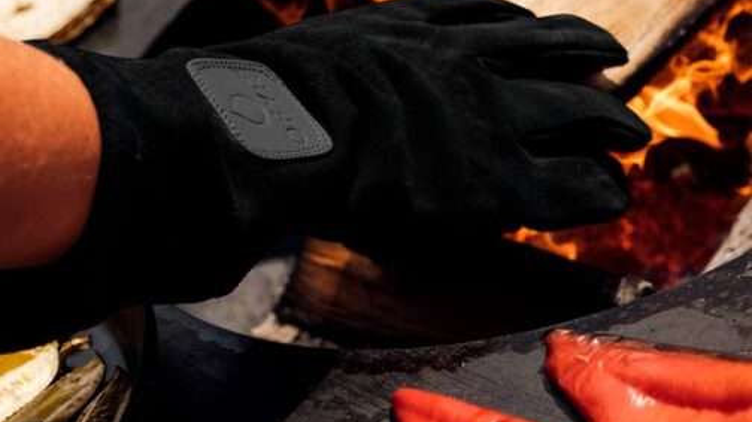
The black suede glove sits 67.8 cm from the camera.
